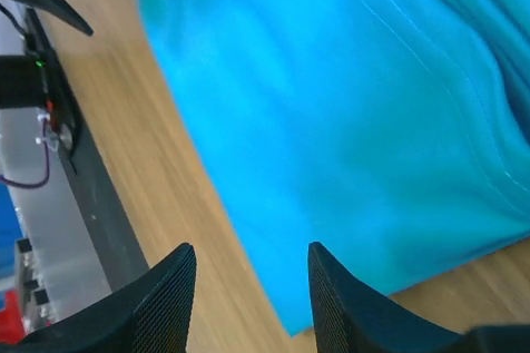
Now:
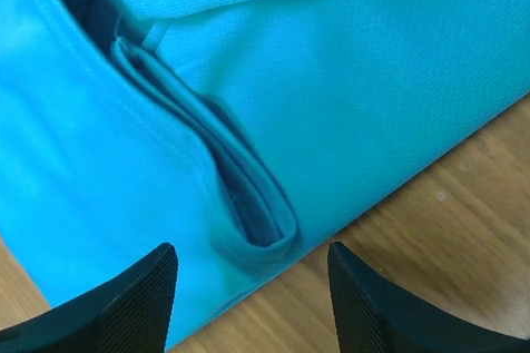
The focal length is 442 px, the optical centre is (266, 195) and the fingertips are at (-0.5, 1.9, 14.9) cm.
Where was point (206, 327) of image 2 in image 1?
[415, 287]
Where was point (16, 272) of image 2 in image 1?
[202, 205]
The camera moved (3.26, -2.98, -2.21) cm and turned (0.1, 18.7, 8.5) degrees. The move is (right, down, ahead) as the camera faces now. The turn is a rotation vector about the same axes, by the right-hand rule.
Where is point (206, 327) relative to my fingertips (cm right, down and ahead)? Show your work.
In image 1: (415, 287)
Lens distortion: small
With the camera's turn undone = (415, 287) rotated by (-0.1, -18.7, -8.5) degrees = (277, 271)
Shift in x = 277 - 206 = 71 px
Pixels from centre = 277 - 266 = 11 px
Depth = (focal length × move right - pixels from centre × move ahead) / shift = (442 × 3.26 - 11 × (-2.21)) / 71 = (1440.92 - (-24.31)) / 71 = 1465.23 / 71 = 20.6 cm
Right of the camera = (x - centre x) × depth / focal length = (206 - 266) × 20.6 / 442 = -2.8 cm
Down from the camera = (y - centre y) × depth / focal length = (327 - 195) × 20.6 / 442 = 6.2 cm
From the fingertips = (right, down, depth) - fingertips = (-2.8, 6.2, 20.6) - (-0.5, 1.9, 14.9) = (-2.3, 4.3, 5.7) cm
If I closed now, would that point be between the fingertips? no
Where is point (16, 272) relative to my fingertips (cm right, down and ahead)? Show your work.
In image 1: (202, 205)
Lens distortion: small
With the camera's turn undone = (202, 205) rotated by (-0.1, -18.7, -8.5) degrees = (45, 229)
Shift in y = 229 - 272 = -43 px
Pixels from centre = 229 - 195 = 34 px
Depth = (focal length × move down - pixels from centre × move ahead) / shift = (442 × (-2.98) - 34 × (-2.21)) / (-43) = (-1317.16 - (-75.14)) / (-43) = -1242.02 / (-43) = 28.9 cm
Right of the camera ≈ -16.6 cm
Down from the camera ≈ 5.0 cm
From the fingertips = (right, down, depth) - fingertips = (-16.6, 5.0, 28.9) - (-0.5, 1.9, 14.9) = (-16.1, 3.1, 14.0) cm
If I closed now, would that point be between the fingertips? no
